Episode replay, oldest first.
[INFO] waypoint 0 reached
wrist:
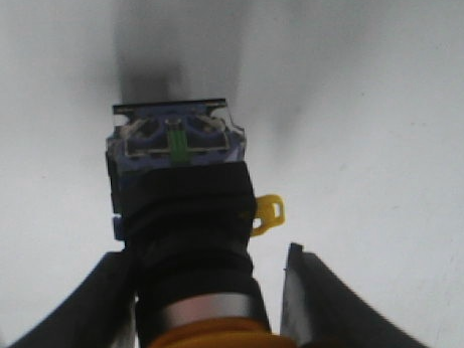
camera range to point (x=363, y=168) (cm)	17
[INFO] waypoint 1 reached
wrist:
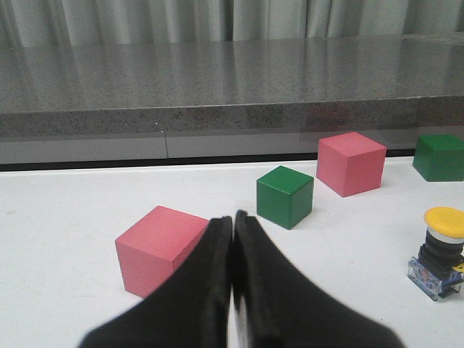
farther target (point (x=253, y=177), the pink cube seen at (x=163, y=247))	point (x=253, y=177)
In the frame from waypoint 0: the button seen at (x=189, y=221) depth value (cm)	11
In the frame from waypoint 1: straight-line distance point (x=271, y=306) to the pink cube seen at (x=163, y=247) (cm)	25
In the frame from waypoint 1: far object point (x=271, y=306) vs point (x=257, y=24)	point (x=257, y=24)
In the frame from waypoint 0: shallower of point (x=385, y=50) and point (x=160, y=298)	point (x=160, y=298)
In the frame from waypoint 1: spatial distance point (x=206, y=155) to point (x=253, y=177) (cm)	9
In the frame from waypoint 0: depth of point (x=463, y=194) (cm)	17
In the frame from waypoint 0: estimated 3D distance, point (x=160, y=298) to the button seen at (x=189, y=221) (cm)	2
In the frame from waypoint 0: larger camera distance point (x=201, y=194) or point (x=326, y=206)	point (x=326, y=206)
